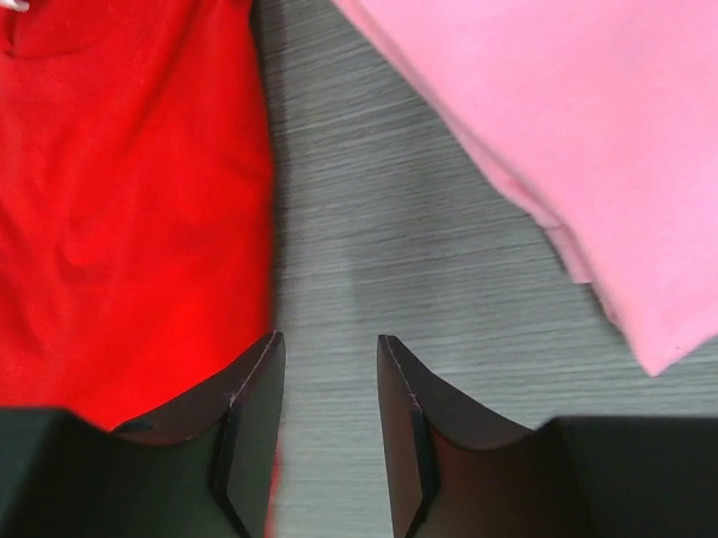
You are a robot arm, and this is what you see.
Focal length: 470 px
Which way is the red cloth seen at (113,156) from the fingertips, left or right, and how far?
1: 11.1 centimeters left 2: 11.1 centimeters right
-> 1
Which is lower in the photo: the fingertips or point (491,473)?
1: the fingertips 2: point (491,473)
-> 2
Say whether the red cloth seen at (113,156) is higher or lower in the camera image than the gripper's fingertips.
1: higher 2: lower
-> 1
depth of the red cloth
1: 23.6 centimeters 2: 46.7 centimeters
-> 1
